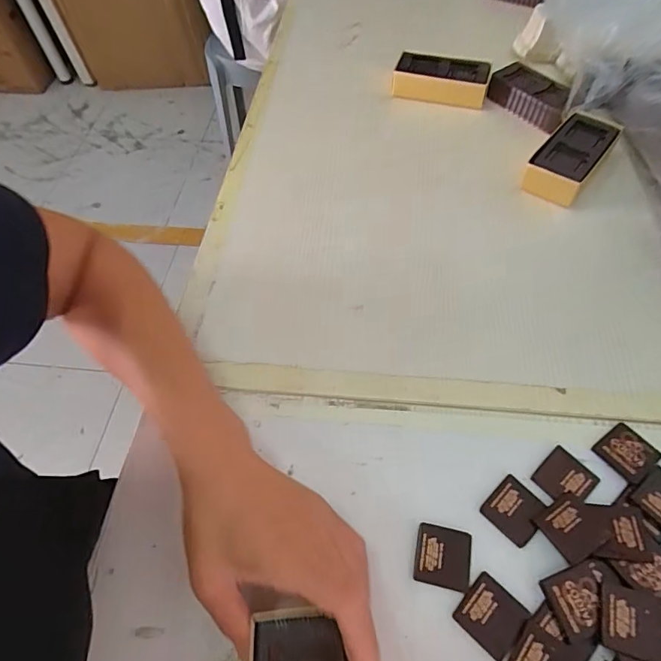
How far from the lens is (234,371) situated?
0.375 metres

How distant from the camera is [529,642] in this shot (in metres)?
0.261

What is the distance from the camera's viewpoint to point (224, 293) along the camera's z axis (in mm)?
425

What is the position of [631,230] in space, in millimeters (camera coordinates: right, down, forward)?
(295, -98, 436)

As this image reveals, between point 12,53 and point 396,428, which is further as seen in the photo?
point 12,53

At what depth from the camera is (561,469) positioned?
0.315m

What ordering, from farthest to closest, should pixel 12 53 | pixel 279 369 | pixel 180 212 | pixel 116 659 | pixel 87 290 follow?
1. pixel 12 53
2. pixel 180 212
3. pixel 279 369
4. pixel 87 290
5. pixel 116 659

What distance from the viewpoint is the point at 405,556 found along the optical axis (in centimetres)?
29.3

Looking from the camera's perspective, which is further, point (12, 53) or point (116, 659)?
point (12, 53)

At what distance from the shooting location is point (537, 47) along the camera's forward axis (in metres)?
0.588

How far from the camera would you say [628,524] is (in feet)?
0.942

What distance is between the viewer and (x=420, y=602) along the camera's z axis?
0.280 meters

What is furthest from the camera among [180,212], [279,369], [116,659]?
[180,212]

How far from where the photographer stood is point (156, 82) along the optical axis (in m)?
2.284

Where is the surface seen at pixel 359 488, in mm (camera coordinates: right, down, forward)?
(21, 111, 319)

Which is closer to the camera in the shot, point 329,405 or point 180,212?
point 329,405

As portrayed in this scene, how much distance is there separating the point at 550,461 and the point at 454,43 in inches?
29.33

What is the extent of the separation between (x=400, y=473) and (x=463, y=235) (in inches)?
9.16

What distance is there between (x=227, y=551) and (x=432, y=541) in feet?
0.429

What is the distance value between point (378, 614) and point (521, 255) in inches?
12.59

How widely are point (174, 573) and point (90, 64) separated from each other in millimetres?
2709

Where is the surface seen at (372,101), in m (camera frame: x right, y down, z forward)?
(0.056, -0.300, 0.595)

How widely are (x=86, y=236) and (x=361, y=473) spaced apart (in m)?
0.267
